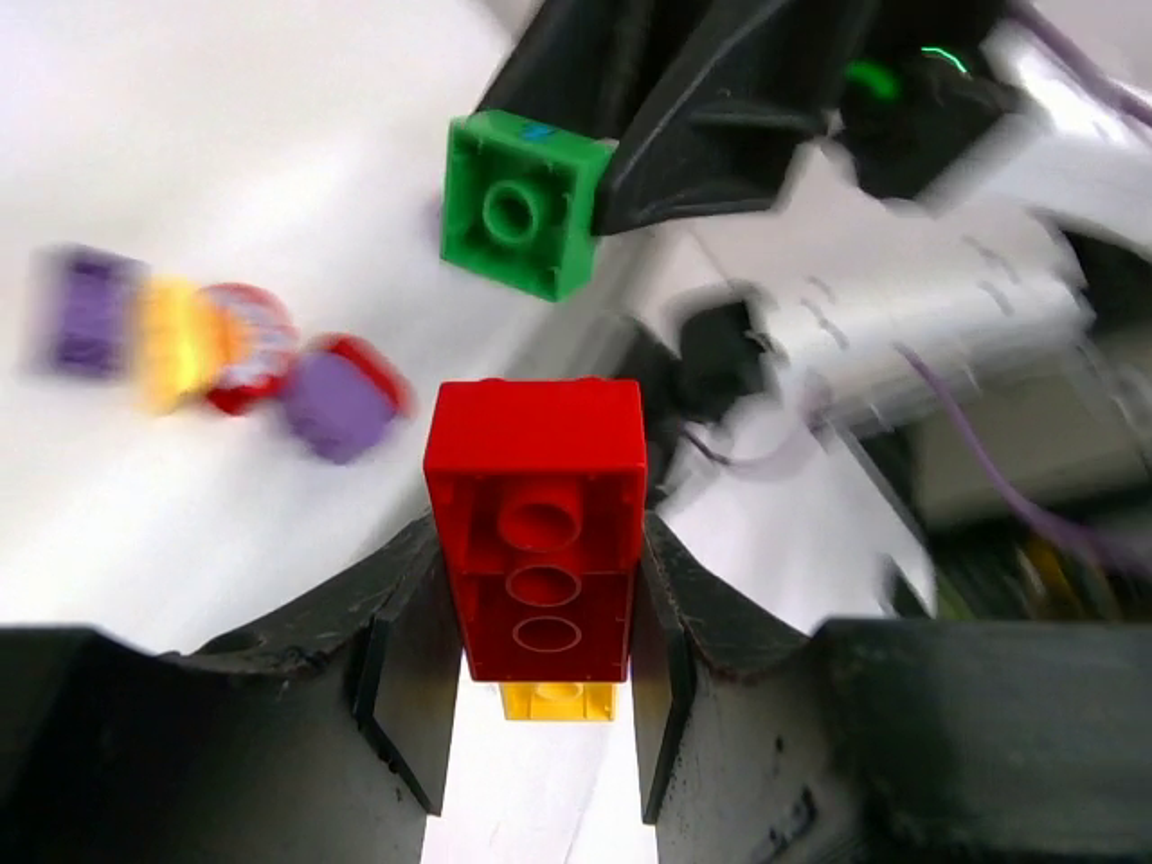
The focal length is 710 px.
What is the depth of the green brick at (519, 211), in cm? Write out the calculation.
Physical size: about 3.5 cm
Edge pixels: (508, 285), (534, 123)
Size in pixels = sqrt((534 - 508)^2 + (285 - 123)^2) = 164 px
Distance = focal length * physical size / size in pixels = 710 * 3.5 / 164 = 15.2 cm
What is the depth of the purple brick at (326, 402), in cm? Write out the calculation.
Physical size: about 5.7 cm
Edge pixels: (293, 372), (373, 445)
Size in pixels = sqrt((373 - 293)^2 + (445 - 372)^2) = 108 px
Distance = focal length * physical size / size in pixels = 710 * 5.7 / 108 = 37.5 cm
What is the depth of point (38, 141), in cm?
35.1
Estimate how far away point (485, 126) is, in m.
0.149
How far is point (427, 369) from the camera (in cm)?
48.0
